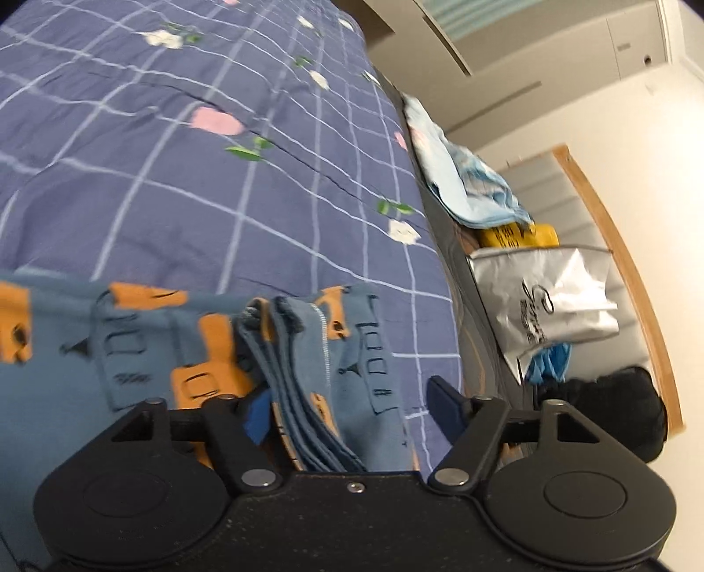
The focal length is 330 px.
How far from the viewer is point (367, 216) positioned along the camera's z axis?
33.9cm

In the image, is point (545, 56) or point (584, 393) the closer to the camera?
point (584, 393)

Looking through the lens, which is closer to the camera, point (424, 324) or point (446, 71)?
point (424, 324)

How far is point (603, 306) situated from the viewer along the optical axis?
583 mm

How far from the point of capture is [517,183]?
1445mm

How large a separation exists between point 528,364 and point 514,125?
5.779 feet

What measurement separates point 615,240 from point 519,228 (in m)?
0.71

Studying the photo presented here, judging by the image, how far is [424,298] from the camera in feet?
1.14

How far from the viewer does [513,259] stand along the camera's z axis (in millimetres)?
693

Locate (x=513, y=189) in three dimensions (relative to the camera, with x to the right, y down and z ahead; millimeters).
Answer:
(787, -573, 1452)

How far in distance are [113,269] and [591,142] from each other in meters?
2.21

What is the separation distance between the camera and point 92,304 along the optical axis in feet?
0.34

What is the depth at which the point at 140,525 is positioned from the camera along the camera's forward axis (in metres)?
0.04

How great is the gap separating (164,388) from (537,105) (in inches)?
91.58

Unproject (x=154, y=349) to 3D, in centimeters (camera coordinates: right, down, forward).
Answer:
(-8.6, 1.9, 12.0)

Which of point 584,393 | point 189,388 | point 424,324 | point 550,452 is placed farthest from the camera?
point 584,393

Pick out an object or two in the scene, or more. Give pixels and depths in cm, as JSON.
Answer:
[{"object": "silver bag", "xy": [559, 298], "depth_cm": 61.2}, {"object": "purple checked bedspread", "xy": [220, 175], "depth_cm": 18.8}, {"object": "yellow package", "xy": [519, 235], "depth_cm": 88.7}, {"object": "black bag", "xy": [616, 409], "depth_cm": 65.1}, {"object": "dark grey mattress strip", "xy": [467, 307], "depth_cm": 61.7}]

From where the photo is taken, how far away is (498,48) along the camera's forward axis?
1.36 m
